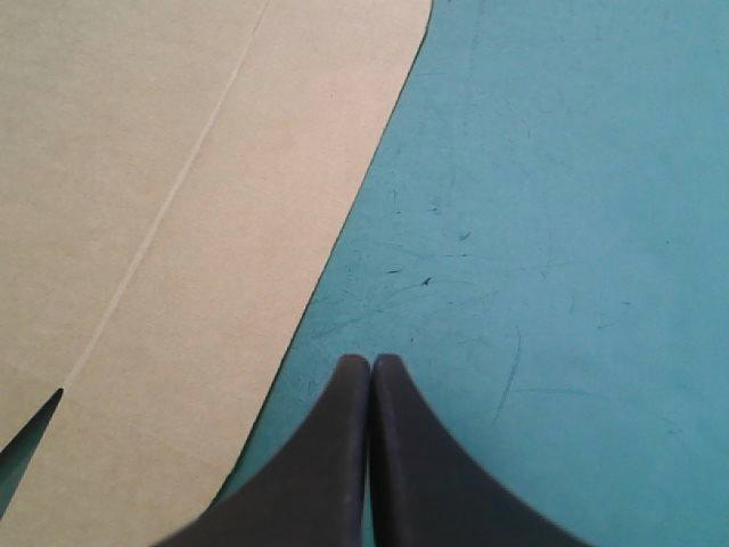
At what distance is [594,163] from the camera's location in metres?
0.314

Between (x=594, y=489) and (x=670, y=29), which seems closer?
(x=594, y=489)

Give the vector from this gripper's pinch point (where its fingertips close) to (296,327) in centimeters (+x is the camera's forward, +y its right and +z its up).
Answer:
(18.0, -3.7, -1.1)

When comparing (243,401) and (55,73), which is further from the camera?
(55,73)

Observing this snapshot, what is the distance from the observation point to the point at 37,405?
0.282 m

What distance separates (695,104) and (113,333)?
0.340 metres

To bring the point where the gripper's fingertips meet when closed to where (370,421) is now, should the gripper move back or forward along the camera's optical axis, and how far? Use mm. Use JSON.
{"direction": "back", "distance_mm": 22}

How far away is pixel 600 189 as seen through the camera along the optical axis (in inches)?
12.17

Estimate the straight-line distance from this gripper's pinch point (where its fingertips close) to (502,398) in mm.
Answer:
181

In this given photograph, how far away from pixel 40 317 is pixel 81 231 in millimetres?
51

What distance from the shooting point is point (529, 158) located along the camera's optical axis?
318 millimetres

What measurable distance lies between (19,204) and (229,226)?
0.122 meters

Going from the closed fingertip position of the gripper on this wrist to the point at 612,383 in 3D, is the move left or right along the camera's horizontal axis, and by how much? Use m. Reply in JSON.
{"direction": "right", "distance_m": 0.122}

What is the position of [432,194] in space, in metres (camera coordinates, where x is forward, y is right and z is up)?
(0.318, 0.039, 0.030)

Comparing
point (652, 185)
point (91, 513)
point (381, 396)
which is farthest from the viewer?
point (652, 185)

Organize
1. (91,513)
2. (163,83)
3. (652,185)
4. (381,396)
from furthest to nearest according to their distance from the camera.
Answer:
(163,83)
(652,185)
(91,513)
(381,396)

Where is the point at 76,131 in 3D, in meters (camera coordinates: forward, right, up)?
(0.339, -0.171, 0.069)

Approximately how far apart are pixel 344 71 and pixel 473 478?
11.87 inches

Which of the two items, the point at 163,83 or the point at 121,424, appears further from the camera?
the point at 163,83

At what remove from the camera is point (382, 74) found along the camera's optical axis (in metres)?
0.341

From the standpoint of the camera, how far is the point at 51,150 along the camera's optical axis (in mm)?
336

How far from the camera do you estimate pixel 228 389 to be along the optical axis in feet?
0.943

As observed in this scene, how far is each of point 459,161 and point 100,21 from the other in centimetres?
24.5

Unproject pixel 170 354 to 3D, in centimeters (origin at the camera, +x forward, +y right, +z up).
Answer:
(29.1, -9.9, -5.6)

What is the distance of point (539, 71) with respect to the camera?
0.333m

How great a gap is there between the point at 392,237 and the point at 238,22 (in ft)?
0.561

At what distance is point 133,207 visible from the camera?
321 millimetres
